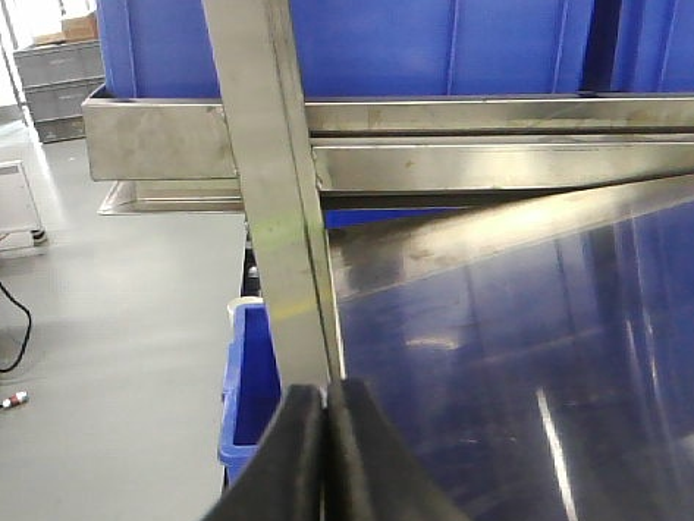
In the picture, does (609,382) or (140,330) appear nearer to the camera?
(609,382)

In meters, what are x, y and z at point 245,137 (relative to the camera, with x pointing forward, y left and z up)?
(0.584, 0.082, 0.100)

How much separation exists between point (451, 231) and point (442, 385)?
21.7 centimetres

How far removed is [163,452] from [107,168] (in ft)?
3.738

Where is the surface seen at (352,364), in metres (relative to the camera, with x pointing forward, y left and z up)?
(0.422, -0.004, -0.061)

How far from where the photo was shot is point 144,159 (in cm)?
63.6

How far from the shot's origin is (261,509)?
8.0 cm

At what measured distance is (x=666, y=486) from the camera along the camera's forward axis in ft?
1.010

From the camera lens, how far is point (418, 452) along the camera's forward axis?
34.4 centimetres

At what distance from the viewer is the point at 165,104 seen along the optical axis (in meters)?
0.618

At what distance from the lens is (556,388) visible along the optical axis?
1.244ft

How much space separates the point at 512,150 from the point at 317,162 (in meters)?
0.167

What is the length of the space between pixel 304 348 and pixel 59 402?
1429 millimetres

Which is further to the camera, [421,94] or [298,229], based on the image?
[421,94]

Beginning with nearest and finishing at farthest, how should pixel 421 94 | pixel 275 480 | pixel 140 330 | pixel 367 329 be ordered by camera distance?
1. pixel 275 480
2. pixel 367 329
3. pixel 421 94
4. pixel 140 330

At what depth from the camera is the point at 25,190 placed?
2.768m

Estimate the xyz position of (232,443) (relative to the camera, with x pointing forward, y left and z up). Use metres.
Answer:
(0.832, 0.131, -0.210)

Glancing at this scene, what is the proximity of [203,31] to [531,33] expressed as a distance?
11.80 inches

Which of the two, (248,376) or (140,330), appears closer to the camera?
(248,376)

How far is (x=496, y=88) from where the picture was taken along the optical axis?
693 mm

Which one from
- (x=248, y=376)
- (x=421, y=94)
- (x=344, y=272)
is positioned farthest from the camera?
(x=248, y=376)

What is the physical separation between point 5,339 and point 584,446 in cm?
220.1

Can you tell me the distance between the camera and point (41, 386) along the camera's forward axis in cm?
194.1
